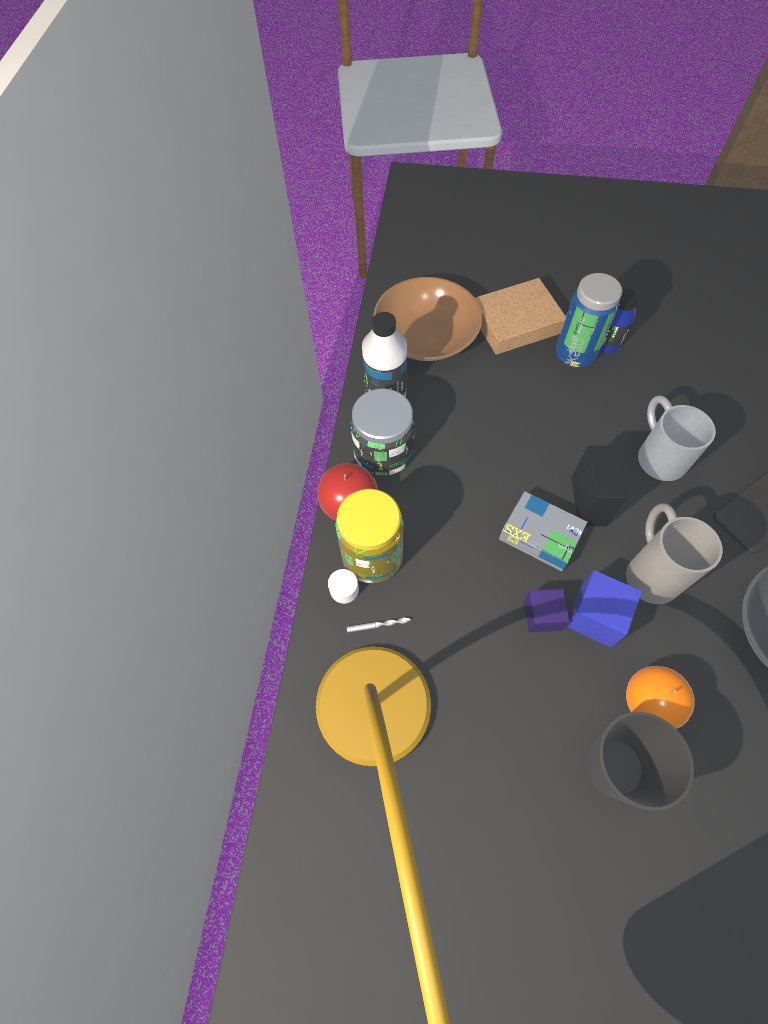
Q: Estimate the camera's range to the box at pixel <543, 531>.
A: about 77.1 centimeters
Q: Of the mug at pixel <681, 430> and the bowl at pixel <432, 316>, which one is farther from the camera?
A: the bowl
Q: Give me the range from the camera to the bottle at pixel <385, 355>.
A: about 79.5 centimeters
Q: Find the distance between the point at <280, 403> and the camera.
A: about 138.7 centimeters
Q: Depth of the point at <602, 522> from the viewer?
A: about 79.3 centimeters
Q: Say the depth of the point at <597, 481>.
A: about 74.1 centimeters
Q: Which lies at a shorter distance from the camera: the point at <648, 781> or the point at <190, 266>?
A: the point at <648, 781>
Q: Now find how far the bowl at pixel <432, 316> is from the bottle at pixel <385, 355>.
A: about 21.3 centimeters
